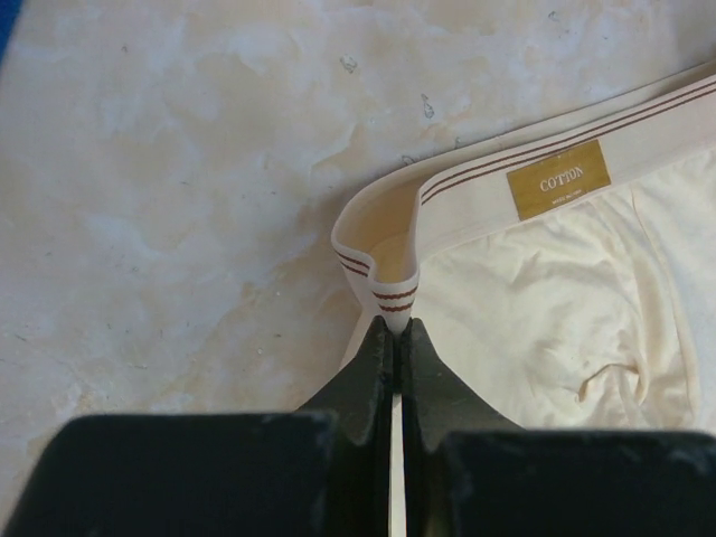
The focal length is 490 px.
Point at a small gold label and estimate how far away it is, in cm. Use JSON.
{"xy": [558, 178], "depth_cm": 22.8}
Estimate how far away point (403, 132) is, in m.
0.21
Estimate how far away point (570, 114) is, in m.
0.23
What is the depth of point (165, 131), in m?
0.18
